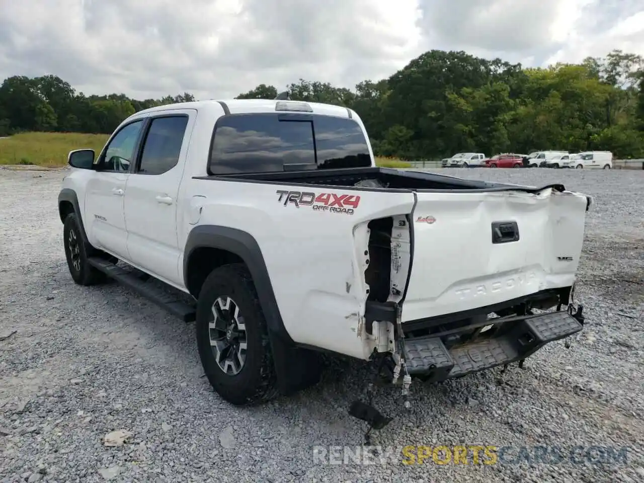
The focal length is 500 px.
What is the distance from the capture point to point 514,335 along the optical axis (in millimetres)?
3023

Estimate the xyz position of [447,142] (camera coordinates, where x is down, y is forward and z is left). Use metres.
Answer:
(-14.15, 71.69, -17.88)

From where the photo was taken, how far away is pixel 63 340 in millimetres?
4422

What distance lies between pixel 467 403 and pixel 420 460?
2.38 feet

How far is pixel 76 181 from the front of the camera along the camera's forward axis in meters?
5.85

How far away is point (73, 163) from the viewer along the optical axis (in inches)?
208

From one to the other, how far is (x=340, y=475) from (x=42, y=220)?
10818 mm

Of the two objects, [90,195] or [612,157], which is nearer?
[90,195]

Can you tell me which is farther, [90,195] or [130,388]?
[90,195]

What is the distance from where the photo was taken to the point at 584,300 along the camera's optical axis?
5328 millimetres

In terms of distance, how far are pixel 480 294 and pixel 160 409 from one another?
2142 mm

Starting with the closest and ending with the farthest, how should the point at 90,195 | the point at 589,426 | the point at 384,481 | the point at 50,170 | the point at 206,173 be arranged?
1. the point at 384,481
2. the point at 589,426
3. the point at 206,173
4. the point at 90,195
5. the point at 50,170

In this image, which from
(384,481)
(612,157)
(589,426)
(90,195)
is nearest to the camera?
(384,481)

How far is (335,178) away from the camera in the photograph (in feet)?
14.3

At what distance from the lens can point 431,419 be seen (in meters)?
3.13

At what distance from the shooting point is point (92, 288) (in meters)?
5.98

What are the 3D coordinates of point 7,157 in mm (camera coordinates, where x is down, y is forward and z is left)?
(-5023, 30000, 18758)

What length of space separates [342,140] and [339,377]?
6.75ft

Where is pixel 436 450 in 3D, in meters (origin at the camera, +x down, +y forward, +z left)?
(1.17, 2.83, -0.65)

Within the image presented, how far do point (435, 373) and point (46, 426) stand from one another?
2375 mm

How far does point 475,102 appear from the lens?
227 ft

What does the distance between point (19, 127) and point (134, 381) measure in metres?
81.4
